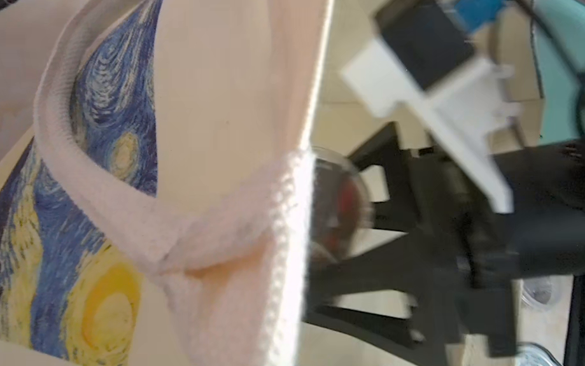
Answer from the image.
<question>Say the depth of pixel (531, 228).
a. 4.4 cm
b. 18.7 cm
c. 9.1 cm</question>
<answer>b.</answer>
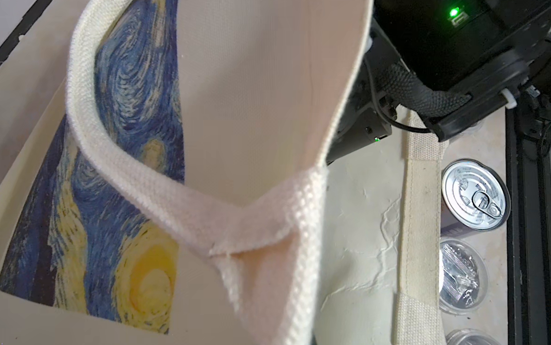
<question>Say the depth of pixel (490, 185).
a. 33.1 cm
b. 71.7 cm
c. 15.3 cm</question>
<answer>a.</answer>
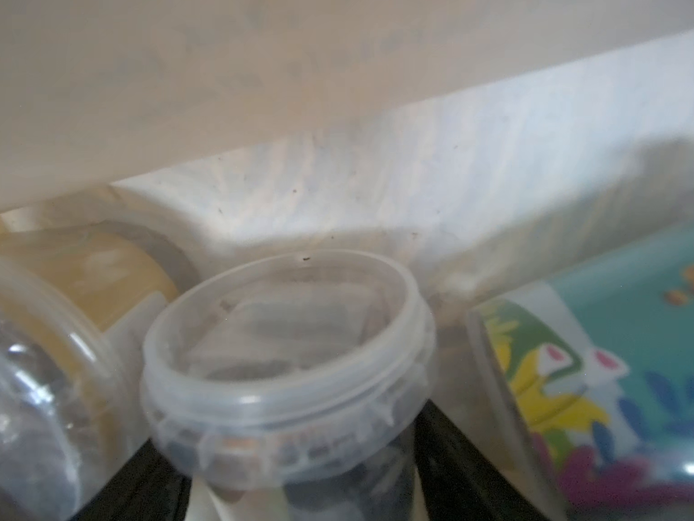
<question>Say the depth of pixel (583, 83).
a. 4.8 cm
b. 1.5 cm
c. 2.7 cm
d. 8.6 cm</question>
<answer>d.</answer>
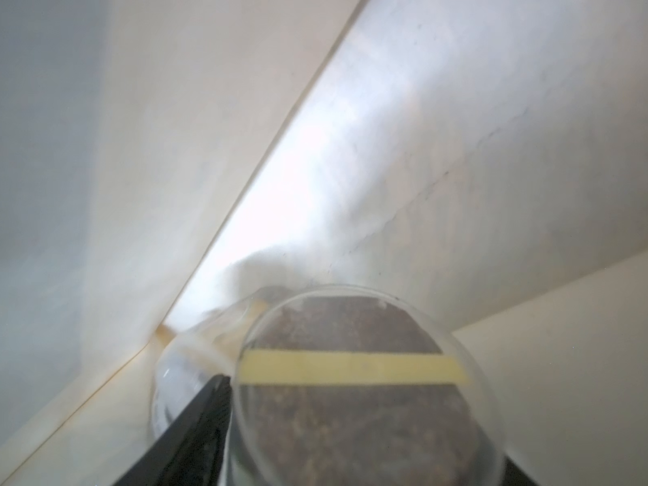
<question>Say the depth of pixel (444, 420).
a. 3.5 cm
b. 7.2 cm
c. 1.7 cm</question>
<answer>b.</answer>
